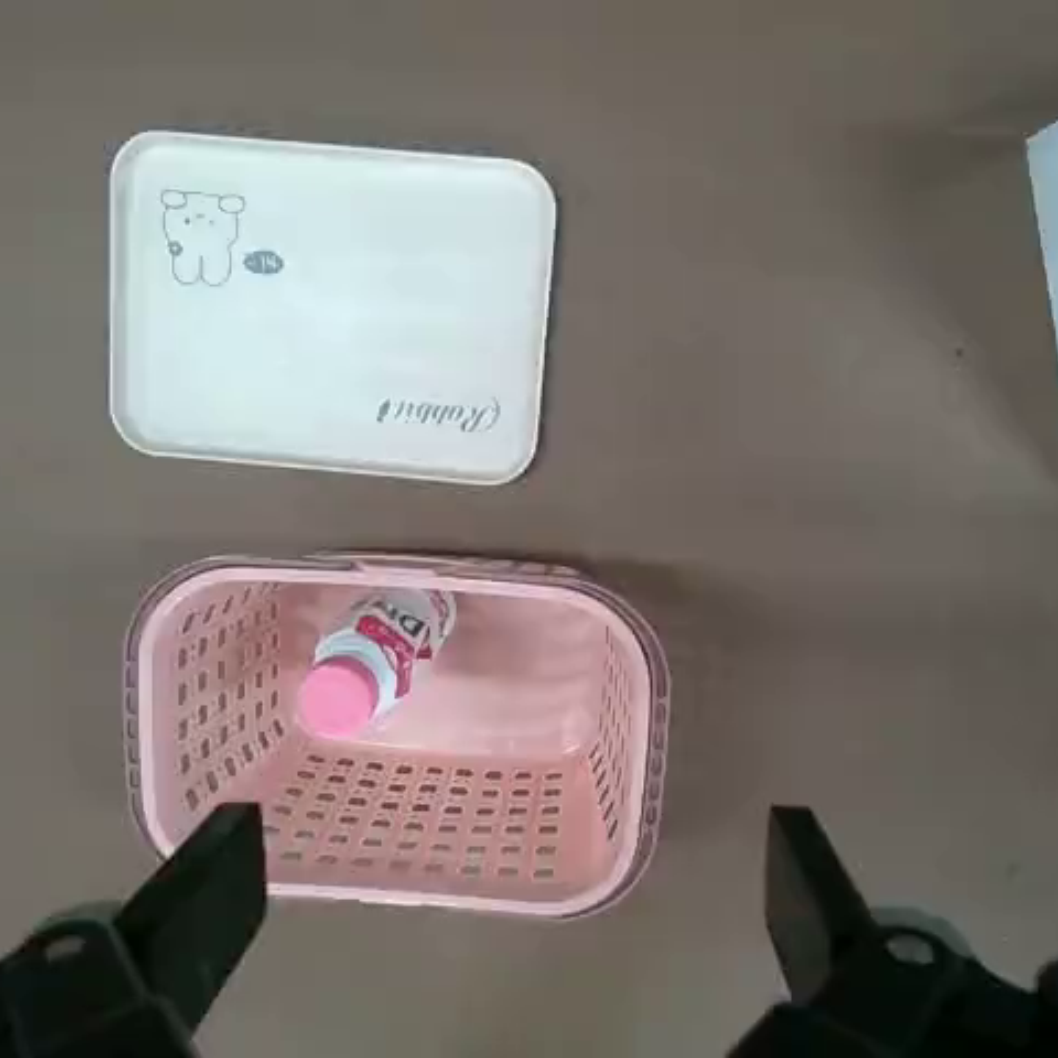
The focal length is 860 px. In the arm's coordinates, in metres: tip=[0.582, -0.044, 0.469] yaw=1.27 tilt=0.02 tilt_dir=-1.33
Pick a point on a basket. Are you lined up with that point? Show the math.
Basket: pixel (406, 829)
Where the gripper would land: (575, 522)
Gap right in the image ≈ -0.111 m
Gap up in the image ≈ -0.193 m
Image right, in the arm's axes = (cos(yaw), sin(yaw)) = (cos(1.27), sin(1.27)) = (0.296, 0.955)
Image up, in the arm's axes = (-sin(yaw), cos(yaw)) = (-0.955, 0.296)
Move = gap right × image right + gap up × image up = -0.111 × (0.296, 0.955) + (-0.193) × (-0.955, 0.296) = (0.151, -0.163) m
Goal = tip + move = (0.582, -0.044) + (0.151, -0.163) = (0.733, -0.207) m
Distance to move = √(0.151² + (-0.163)²) = 0.222 m
Lined up (within 0.02 m)? 0.222 ≥ 0.02, so no
